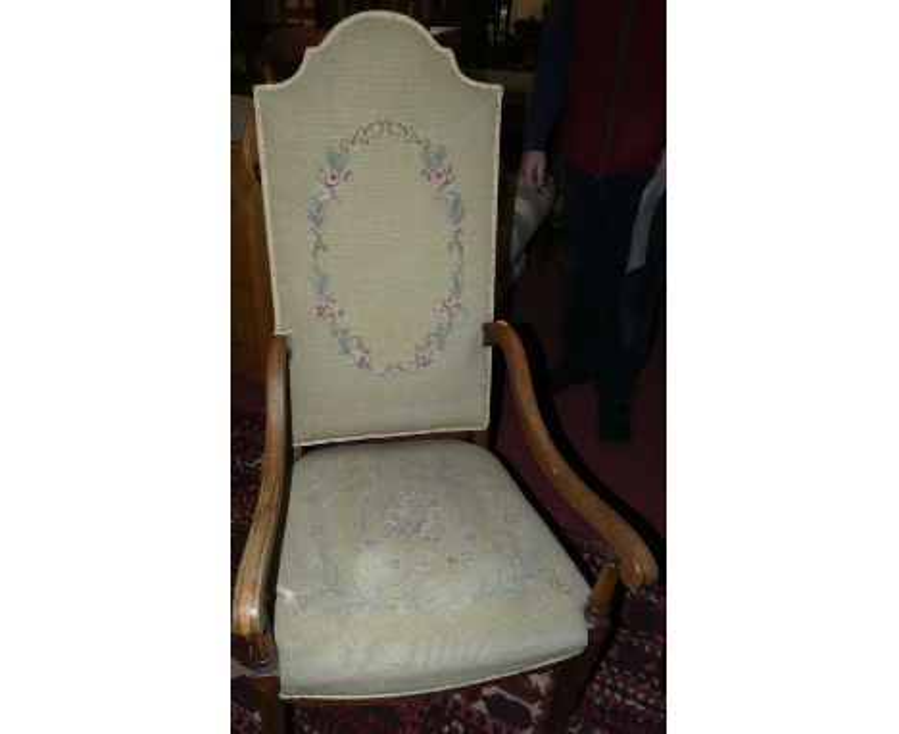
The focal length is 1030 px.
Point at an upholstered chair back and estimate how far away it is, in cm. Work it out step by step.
Location: (383, 231)
Edge pixels: (375, 12), (387, 435)
Size in the image = √((387 − 375)² + (435 − 12)²) = 423 px
Actual size ≈ 81.0 cm
Distance = focal length × actual size ÷ size in the image = 1030 × 81.0 ÷ 423 = 197.2 cm
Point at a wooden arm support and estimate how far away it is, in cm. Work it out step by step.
Location: (266, 504)
Edge pixels: (250, 638), (285, 335)
Size in the image = √((285 − 250)² + (638 − 335)²) = 305 px
Actual size ≈ 48.7 cm
Distance = focal length × actual size ÷ size in the image = 1030 × 48.7 ÷ 305 = 164.5 cm
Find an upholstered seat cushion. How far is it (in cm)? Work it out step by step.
Location: (417, 575)
Edge pixels: (283, 563), (586, 587)
Size in the image = √((586 − 283)² + (587 − 563)²) = 304 px
Actual size ≈ 52.8 cm
Distance = focal length × actual size ÷ size in the image = 1030 × 52.8 ÷ 304 = 178.9 cm
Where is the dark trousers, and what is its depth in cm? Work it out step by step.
Location: (607, 281)
Edge pixels: (604, 175), (611, 402)
Size in the image = √((611 − 604)² + (402 − 175)²) = 227 px
Actual size ≈ 67.0 cm
Distance = focal length × actual size ÷ size in the image = 1030 × 67.0 ÷ 227 = 304.0 cm
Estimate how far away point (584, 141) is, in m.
2.833
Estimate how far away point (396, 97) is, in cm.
191.4
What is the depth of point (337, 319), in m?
2.010
